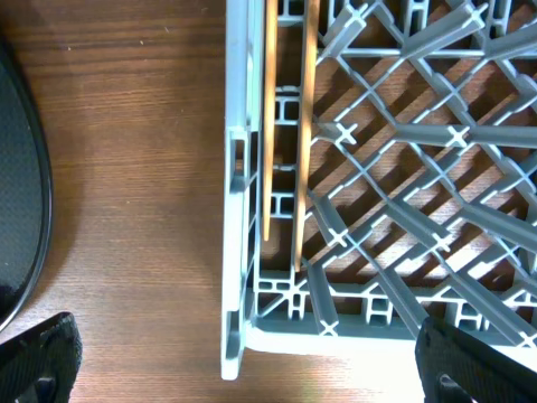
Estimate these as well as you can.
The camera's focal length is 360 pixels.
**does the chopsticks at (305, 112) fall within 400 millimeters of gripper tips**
Yes.

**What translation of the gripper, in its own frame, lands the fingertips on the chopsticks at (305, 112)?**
41 millimeters right, 24 millimeters up, 175 millimeters forward.

